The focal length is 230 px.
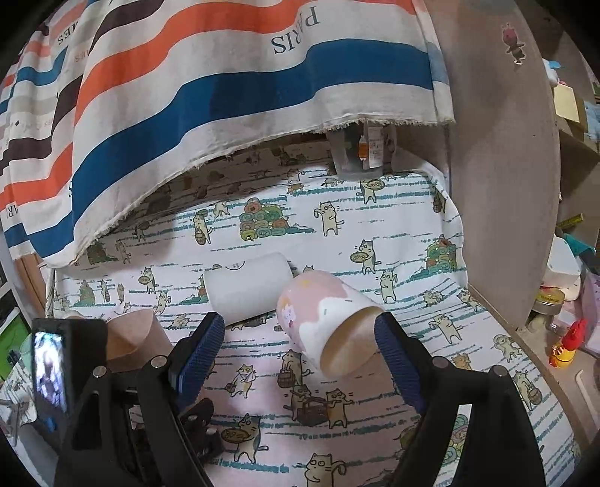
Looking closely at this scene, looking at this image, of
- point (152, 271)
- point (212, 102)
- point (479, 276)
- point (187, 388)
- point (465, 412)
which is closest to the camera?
point (187, 388)

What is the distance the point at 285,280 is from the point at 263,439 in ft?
0.625

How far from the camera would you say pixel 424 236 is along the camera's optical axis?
339mm

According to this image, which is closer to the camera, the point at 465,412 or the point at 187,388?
the point at 187,388

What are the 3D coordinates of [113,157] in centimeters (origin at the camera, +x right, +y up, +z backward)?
(-25.1, 12.9, -21.2)

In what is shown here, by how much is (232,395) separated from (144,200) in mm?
473

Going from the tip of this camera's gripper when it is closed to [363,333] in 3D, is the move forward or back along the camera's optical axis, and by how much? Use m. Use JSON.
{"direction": "forward", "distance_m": 0.084}

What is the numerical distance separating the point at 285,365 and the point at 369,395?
0.309ft

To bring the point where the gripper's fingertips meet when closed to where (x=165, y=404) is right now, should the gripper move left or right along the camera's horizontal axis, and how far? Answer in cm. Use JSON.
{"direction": "left", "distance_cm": 4.3}

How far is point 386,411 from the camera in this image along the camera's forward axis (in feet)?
0.516

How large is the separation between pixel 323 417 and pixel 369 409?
0.139ft

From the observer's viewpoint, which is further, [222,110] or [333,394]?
[222,110]

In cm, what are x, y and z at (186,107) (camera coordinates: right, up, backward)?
(-14.0, 17.9, -21.6)

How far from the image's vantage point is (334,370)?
0.640ft

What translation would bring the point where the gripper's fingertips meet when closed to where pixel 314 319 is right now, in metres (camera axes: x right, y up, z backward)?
(0.011, -0.019, -0.059)

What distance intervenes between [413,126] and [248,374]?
463 millimetres

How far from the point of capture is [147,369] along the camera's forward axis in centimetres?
6.5

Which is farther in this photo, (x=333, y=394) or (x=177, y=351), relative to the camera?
(x=333, y=394)

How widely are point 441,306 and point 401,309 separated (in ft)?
0.196

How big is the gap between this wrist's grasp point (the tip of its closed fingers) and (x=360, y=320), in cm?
10.3

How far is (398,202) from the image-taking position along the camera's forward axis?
0.321 m

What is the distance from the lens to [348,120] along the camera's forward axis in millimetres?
234

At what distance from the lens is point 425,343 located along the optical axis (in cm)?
21.8

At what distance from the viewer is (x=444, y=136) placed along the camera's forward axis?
0.908 ft

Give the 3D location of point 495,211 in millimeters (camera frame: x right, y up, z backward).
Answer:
(254, 54, -217)

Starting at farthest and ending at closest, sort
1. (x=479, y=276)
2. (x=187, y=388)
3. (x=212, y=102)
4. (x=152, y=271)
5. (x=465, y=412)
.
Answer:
(x=152, y=271) → (x=479, y=276) → (x=212, y=102) → (x=465, y=412) → (x=187, y=388)

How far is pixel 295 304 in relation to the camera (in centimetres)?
21.4
